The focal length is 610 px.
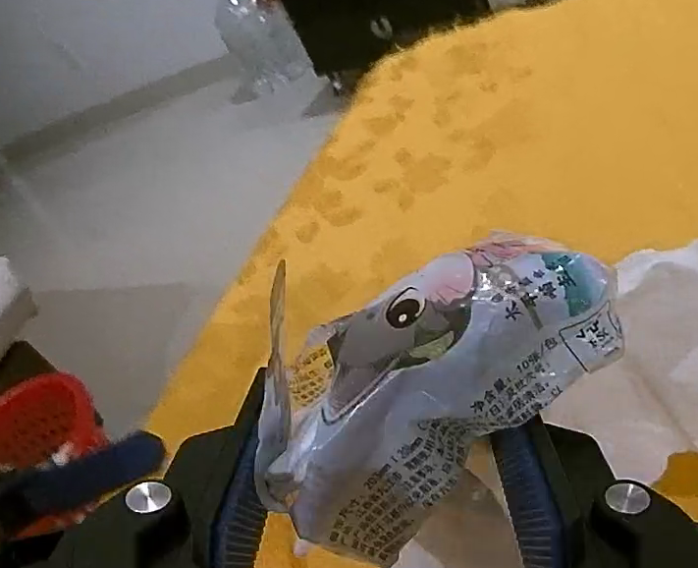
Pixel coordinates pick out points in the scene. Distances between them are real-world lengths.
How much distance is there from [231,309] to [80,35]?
264.9 cm

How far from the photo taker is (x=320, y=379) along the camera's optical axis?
0.109 meters

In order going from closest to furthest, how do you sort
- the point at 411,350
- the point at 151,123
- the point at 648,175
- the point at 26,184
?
the point at 411,350 < the point at 648,175 < the point at 151,123 < the point at 26,184

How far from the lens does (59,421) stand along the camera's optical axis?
1.412 ft

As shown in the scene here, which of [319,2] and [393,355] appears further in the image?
[319,2]

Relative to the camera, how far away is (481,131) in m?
0.418

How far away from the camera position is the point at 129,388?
1.089m

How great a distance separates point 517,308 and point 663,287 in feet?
0.220

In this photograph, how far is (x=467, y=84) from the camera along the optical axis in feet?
1.575

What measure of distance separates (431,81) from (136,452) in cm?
41.2

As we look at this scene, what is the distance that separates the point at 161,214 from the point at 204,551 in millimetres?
1618

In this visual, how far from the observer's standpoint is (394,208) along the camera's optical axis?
39.4 cm

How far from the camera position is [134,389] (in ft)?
3.541

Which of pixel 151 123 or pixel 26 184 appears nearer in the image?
pixel 151 123

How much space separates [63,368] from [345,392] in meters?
1.346

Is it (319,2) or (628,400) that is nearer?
(628,400)

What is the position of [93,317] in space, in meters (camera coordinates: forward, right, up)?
(1.360, -0.610, -0.088)

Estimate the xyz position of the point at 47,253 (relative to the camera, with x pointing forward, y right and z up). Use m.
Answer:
(1.830, -0.999, 0.087)

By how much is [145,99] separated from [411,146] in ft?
7.984

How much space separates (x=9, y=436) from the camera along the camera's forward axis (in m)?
0.435

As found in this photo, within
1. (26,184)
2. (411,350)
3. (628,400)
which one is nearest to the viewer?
(411,350)

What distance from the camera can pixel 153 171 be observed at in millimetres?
1893

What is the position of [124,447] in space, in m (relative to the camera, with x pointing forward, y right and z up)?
(0.220, -0.088, -0.064)
